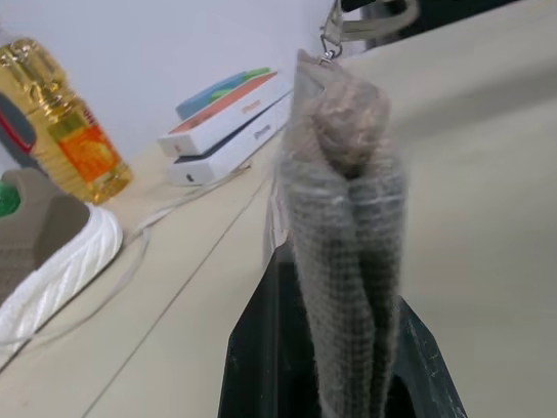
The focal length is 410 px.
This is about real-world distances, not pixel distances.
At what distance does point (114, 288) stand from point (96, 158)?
27.2 centimetres

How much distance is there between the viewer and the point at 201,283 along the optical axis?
11.02 inches

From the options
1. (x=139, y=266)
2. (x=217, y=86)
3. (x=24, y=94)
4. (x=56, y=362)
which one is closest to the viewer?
(x=56, y=362)

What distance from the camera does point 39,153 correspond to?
52.0cm

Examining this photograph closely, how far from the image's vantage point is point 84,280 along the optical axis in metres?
0.35

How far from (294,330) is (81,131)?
544 mm

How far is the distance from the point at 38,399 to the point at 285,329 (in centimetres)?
25.4

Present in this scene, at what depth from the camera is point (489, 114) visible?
31.0 centimetres

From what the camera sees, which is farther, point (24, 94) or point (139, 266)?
point (24, 94)

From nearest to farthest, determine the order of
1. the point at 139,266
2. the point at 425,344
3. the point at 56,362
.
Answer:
the point at 425,344, the point at 56,362, the point at 139,266

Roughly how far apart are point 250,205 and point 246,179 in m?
0.06

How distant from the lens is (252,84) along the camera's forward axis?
53.5 cm

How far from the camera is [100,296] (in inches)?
12.84

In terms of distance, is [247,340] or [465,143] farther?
[465,143]

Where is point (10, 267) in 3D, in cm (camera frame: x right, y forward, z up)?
(-20.8, 31.0, -4.6)

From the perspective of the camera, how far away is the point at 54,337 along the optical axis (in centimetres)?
30.2

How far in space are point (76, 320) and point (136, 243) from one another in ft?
0.32

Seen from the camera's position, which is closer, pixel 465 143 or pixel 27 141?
pixel 465 143

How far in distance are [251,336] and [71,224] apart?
13.26 inches

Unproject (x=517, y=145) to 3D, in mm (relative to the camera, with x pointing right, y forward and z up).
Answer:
(153, 257, 40)

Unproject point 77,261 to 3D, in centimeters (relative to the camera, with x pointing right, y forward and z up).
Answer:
(-17.2, 34.3, -4.5)

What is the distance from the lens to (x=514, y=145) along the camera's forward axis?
259 millimetres

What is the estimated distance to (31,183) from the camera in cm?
34.6
